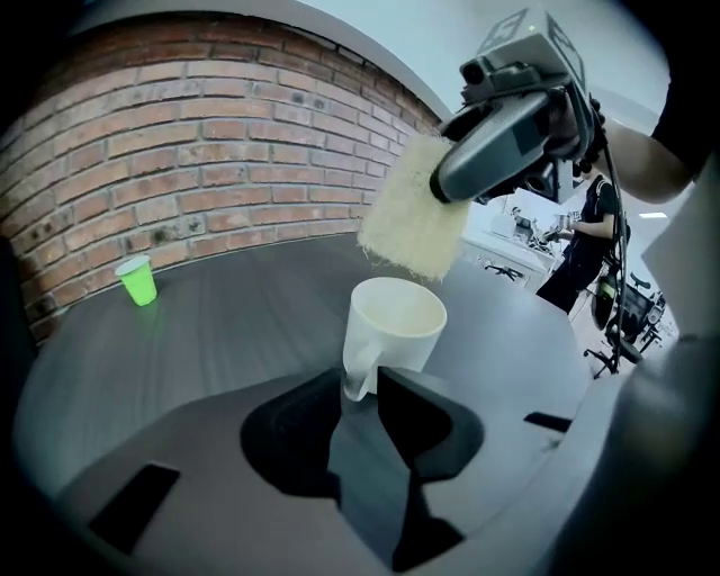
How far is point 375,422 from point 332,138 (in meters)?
0.742

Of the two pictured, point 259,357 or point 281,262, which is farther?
point 281,262

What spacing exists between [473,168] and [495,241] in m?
1.610

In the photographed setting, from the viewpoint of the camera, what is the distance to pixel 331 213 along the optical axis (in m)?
0.629

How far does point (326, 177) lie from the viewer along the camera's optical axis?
0.544 m

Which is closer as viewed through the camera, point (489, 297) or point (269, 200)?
point (489, 297)

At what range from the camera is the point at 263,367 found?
16.8cm

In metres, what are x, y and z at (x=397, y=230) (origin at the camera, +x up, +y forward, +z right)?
(0.033, 0.094, 0.021)

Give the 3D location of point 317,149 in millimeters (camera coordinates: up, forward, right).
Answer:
(465, 471, -146)

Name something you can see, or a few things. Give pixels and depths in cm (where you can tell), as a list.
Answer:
- cup (397,325)
- table (224,303): 25.0 cm
- scrubber (413,219): 9.3 cm

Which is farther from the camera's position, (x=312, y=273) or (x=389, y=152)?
(x=389, y=152)

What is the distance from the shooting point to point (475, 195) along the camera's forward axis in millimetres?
81

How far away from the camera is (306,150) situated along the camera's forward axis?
45.0 cm

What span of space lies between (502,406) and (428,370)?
104mm

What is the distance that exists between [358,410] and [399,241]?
156 millimetres

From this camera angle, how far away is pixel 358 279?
1.237ft

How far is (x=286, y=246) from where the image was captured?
0.512 meters

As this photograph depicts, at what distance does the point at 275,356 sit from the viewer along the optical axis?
7.26 inches
